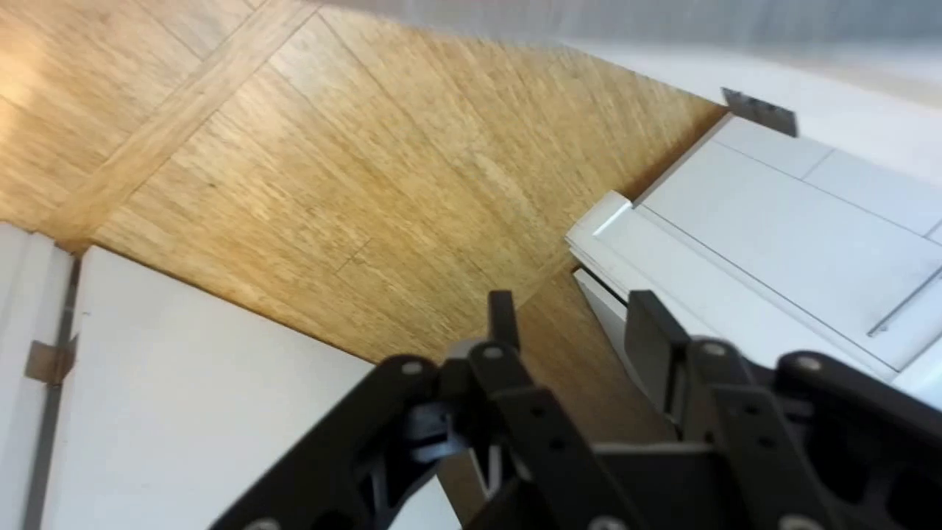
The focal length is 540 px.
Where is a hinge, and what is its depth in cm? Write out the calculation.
Location: (753, 109)
Edges: (726, 99), (796, 125)
Apparent size = sqrt((796 - 726)^2 + (125 - 99)^2) = 75 px
Physical size ≈ 5.4 cm
Distance = focal length * physical size / apparent size = 540 * 5.4 / 75 = 38.9 cm
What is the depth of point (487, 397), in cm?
10.6
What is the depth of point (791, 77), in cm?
31.2
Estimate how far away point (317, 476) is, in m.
0.088
